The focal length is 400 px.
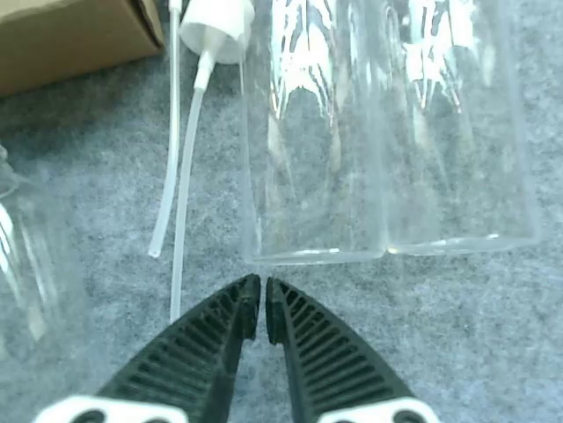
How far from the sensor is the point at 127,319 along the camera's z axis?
5.36 inches

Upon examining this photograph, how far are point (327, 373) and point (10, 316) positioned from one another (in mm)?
116

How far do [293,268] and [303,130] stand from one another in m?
0.050

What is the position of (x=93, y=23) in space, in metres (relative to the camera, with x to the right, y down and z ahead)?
(-0.061, -0.058, 0.123)

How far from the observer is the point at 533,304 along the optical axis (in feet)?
0.442

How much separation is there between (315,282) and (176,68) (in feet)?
0.310

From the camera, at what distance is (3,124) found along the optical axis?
147 mm

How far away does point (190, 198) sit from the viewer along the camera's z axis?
14.2cm

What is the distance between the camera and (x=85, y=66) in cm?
14.4

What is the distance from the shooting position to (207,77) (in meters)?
0.143

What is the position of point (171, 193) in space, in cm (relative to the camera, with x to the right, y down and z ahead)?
(-4.3, -0.7, 14.2)

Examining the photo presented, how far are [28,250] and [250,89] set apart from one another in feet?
0.320

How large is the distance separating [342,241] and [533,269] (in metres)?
0.066

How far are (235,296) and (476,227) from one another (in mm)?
86

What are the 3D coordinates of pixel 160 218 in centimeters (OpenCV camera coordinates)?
(-4.7, 0.2, 14.1)

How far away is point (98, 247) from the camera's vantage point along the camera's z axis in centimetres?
14.0

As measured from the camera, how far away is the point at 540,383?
13.1 cm

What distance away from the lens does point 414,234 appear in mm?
138
